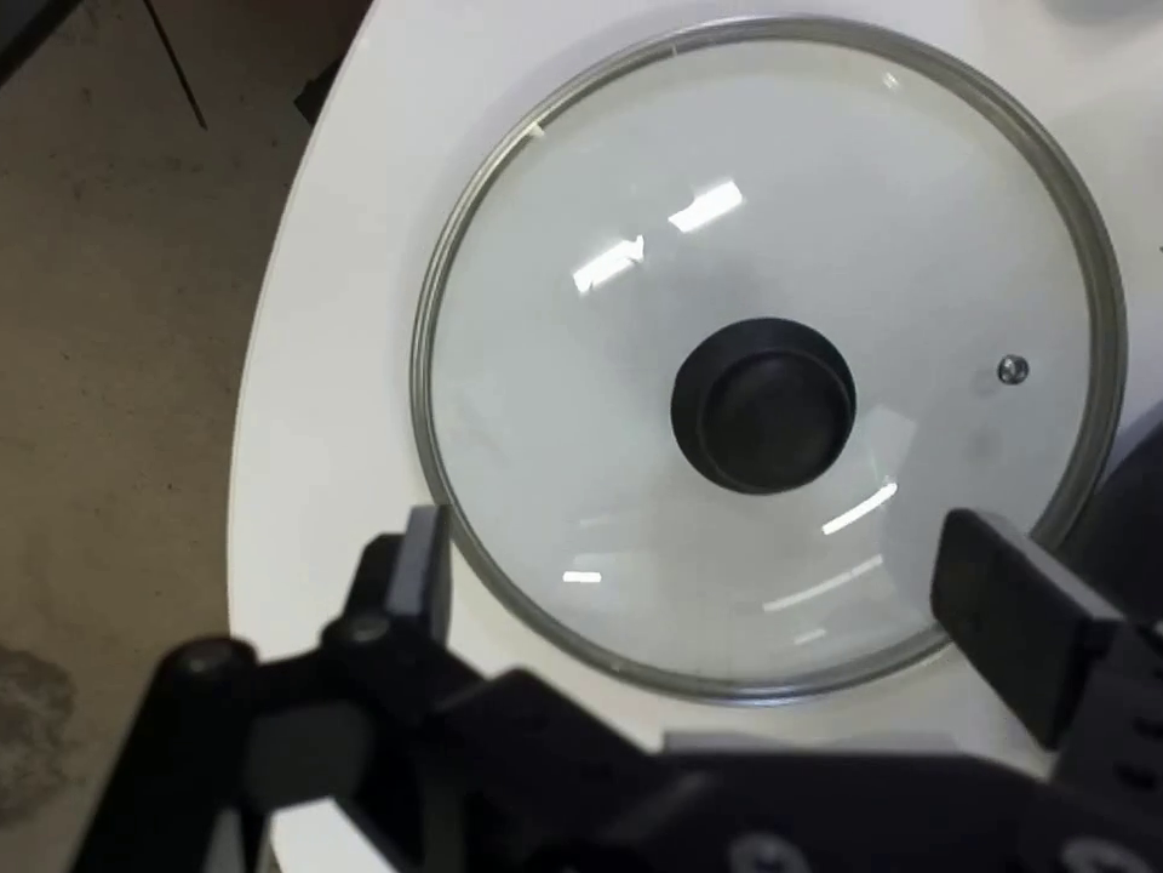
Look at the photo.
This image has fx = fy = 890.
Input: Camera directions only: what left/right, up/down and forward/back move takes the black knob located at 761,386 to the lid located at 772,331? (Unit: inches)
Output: Right: 0.2 in, up: 0.7 in, forward: 0.3 in
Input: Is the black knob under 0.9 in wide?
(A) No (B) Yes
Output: A
